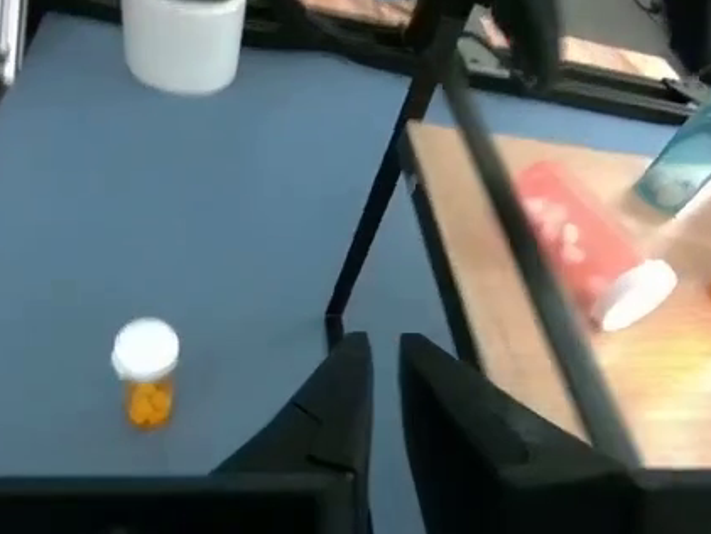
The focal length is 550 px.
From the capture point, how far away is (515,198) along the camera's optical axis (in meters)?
0.154

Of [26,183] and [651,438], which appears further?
[26,183]

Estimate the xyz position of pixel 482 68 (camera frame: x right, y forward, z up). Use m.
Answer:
(0.130, 0.568, 0.204)

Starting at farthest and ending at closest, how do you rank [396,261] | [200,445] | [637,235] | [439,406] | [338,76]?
[338,76], [396,261], [200,445], [637,235], [439,406]

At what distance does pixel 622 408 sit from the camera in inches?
6.50

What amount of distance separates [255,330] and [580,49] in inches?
24.99

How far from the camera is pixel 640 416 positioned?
165 millimetres

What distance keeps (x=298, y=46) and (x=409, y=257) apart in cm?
26.2

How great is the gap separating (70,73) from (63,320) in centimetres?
23.4

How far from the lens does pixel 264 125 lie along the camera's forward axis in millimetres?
445

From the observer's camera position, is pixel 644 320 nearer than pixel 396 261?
Yes

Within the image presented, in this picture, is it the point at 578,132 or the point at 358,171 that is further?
the point at 578,132

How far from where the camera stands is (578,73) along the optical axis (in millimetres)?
647

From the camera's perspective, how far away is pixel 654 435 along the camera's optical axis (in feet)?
0.531

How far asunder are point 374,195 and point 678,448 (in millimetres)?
163

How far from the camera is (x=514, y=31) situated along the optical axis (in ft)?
0.507

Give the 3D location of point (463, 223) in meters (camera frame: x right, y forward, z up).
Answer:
(0.039, 0.200, 0.016)

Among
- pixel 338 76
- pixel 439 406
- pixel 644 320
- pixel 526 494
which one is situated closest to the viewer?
pixel 526 494

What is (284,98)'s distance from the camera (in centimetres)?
47.6

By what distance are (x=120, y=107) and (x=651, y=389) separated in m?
0.396

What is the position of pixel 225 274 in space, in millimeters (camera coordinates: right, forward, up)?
(-81, 339, -5)

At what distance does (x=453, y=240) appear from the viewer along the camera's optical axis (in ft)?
0.631

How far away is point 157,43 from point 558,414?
0.394m
